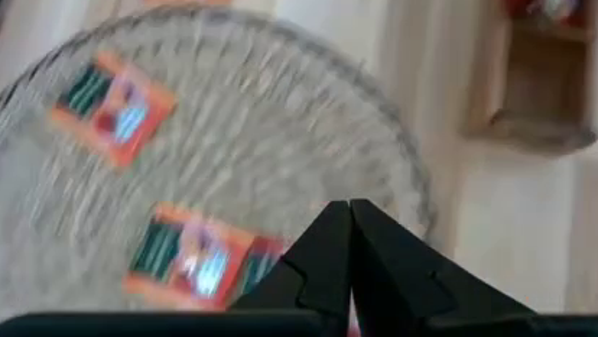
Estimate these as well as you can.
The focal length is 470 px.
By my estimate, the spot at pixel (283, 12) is 38.5 centimetres from the camera.
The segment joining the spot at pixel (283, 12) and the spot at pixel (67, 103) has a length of 18.7 centimetres.
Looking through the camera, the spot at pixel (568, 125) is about 30.0 centimetres away.
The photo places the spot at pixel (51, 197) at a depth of 35.7 centimetres.
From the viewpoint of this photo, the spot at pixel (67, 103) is 36.4 centimetres away.
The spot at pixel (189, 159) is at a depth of 36.0 centimetres.
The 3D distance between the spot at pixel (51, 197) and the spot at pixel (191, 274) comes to 12.3 centimetres.
